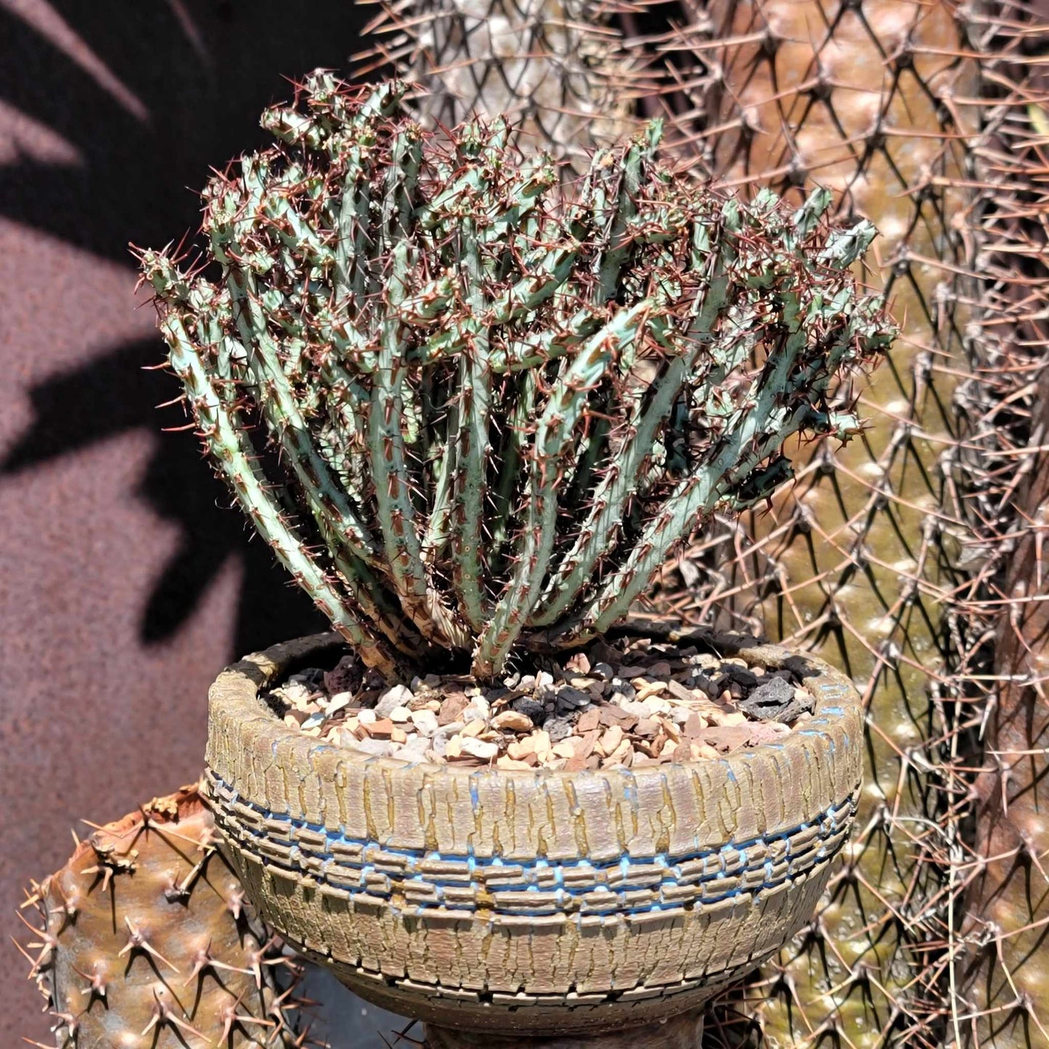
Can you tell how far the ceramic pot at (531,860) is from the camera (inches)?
Its depth is about 19.6 inches.

